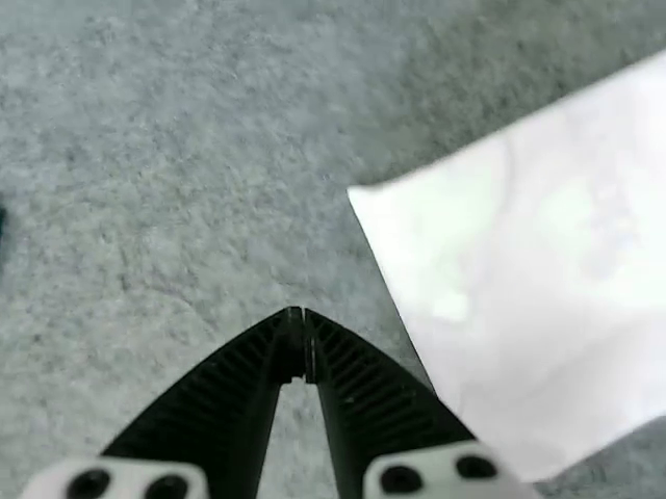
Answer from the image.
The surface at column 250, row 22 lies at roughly 197 millimeters from the camera.
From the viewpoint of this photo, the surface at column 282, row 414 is 232 millimeters away.
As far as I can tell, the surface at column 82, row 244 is 214 millimeters from the camera.
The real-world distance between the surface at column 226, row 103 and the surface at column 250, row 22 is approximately 34 millimeters.
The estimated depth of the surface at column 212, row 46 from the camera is 199 millimeters.
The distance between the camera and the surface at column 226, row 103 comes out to 203 millimeters.
